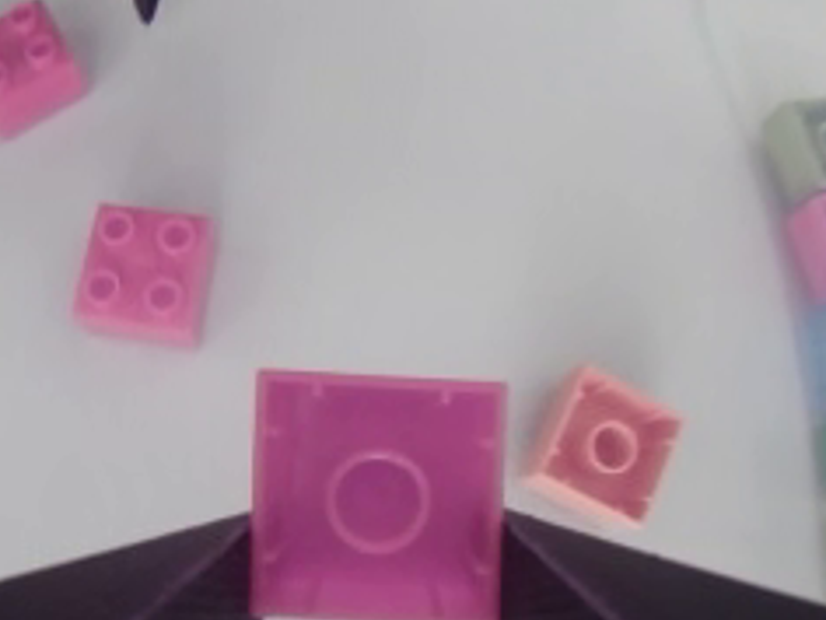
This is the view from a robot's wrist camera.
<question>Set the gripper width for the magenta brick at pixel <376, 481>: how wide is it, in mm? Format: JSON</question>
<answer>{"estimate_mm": 31}</answer>
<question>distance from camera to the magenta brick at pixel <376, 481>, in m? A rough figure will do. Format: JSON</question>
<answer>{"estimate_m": 0.10}</answer>
